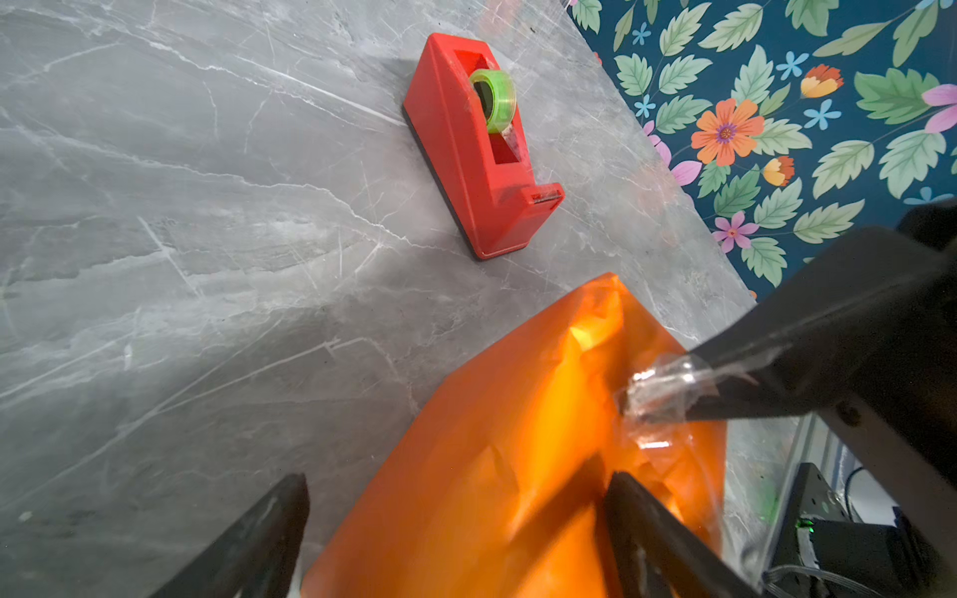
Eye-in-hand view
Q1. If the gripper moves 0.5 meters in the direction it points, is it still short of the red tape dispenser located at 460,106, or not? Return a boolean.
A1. false

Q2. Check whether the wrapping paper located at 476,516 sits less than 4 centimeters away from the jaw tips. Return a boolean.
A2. true

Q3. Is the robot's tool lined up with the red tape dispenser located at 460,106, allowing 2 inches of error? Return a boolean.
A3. false

